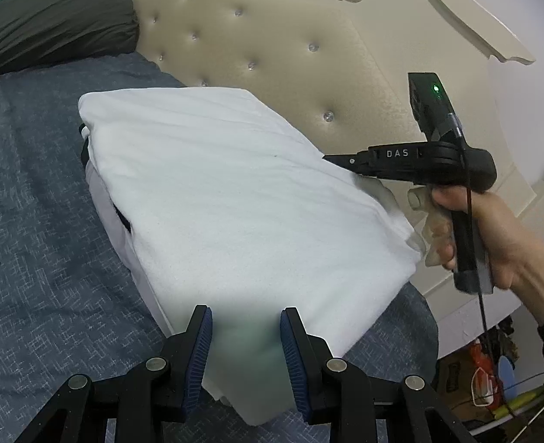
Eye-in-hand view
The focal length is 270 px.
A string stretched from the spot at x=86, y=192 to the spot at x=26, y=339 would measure 20.4 cm.
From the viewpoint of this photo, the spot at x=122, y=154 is 17.2 cm away.
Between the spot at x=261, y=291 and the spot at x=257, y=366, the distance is 3.9 cm.
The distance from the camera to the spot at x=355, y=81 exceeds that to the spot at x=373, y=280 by 23.5 cm.
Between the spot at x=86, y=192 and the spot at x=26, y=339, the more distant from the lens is the spot at x=86, y=192.
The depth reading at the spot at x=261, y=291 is 13.6 cm.
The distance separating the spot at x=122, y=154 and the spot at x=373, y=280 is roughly 20.1 cm.
